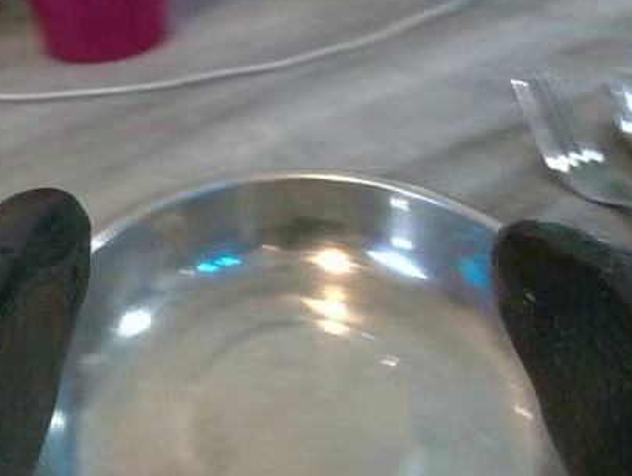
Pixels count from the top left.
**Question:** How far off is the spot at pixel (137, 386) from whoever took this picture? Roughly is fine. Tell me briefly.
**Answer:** Roughly 18 centimeters.

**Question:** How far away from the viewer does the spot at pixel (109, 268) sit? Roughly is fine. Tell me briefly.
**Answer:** I'd estimate 19 centimeters.

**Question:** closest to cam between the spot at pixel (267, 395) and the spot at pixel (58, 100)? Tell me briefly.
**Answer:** Pretty sure it's the spot at pixel (267, 395).

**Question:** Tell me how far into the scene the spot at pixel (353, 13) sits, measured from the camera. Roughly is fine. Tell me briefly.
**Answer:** Depth: 44 centimeters.

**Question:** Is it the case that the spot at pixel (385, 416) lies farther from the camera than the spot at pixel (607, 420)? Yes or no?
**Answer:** Yes.

